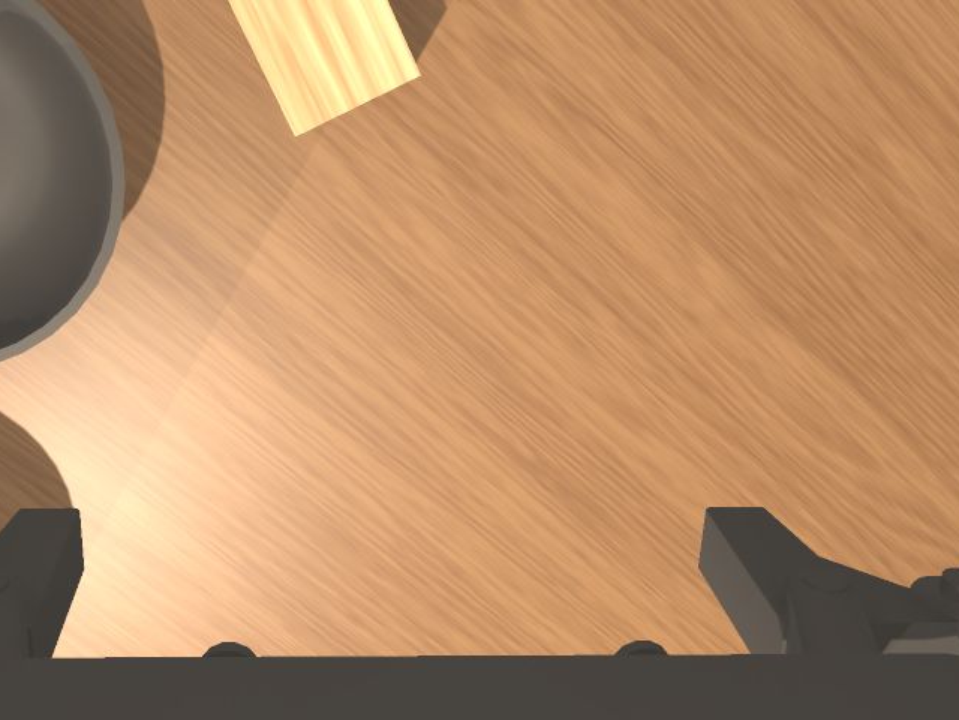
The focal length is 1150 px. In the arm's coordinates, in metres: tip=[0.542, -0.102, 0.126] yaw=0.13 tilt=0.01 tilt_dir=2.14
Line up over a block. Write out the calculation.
Block: pixel (325, 54)
Spot straight below the gripper: (354, 225)
Error right in the image ~ -0.008 m
Error up in the image ~ 0.046 m
Image right, in the arm's axes = (cos(yaw), sin(yaw)) = (cos(0.13), sin(0.13)) = (0.992, 0.130)
Image up, in the arm's axes = (-sin(yaw), cos(yaw)) = (-0.130, 0.992)
Move = error right * image right + error up * image up = -0.008 * (0.992, 0.130) + 0.046 * (-0.130, 0.992) = (-0.014, 0.045) m
New position = tip + move = (0.542, -0.102) + (-0.014, 0.045) = (0.528, -0.057) m
Distance to move = sqrt((-0.014)**2 + 0.045**2) = 0.047 m
Lined up to begin with (within 0.02 m)? 0.047 >= 0.02, so no
